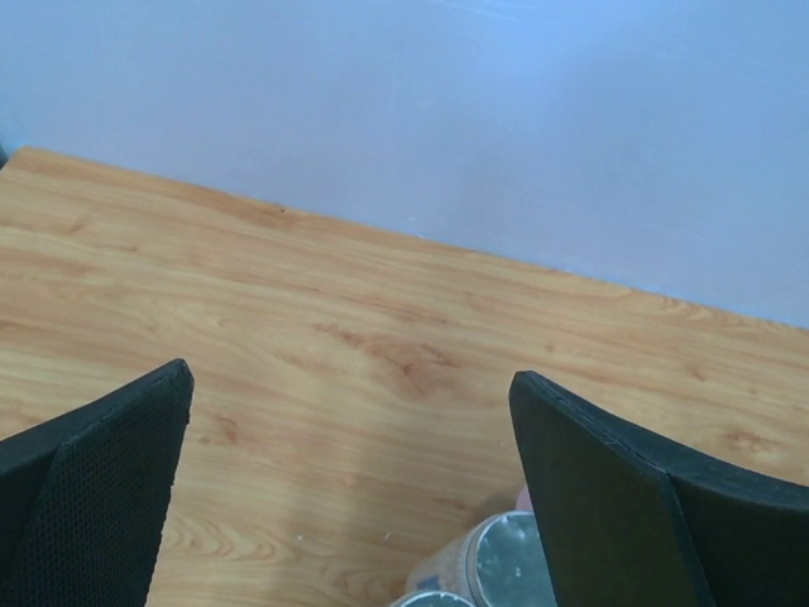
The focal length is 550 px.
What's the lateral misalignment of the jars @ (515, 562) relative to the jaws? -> Approximately 77 millimetres right.
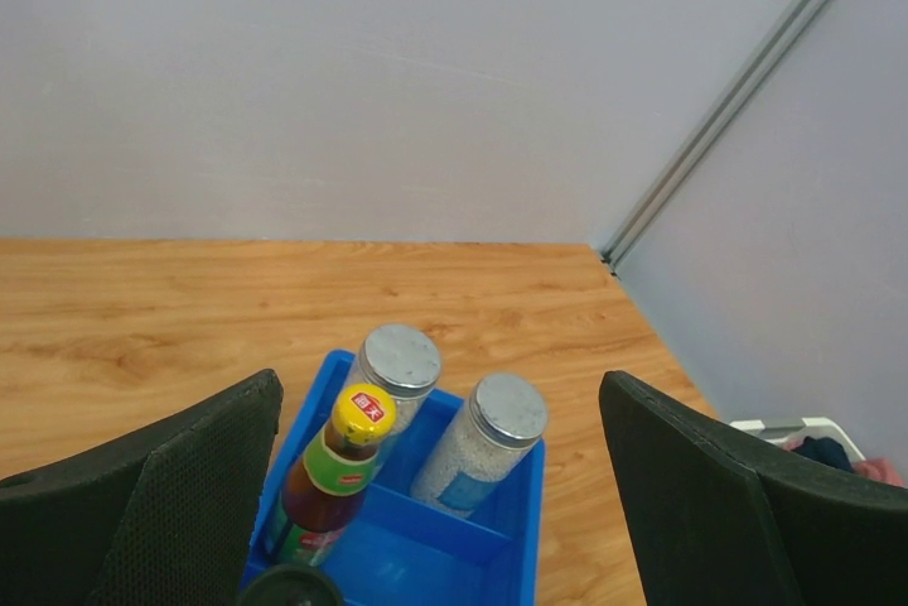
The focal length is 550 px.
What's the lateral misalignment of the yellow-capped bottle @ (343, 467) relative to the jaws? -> Approximately 57 millimetres left.
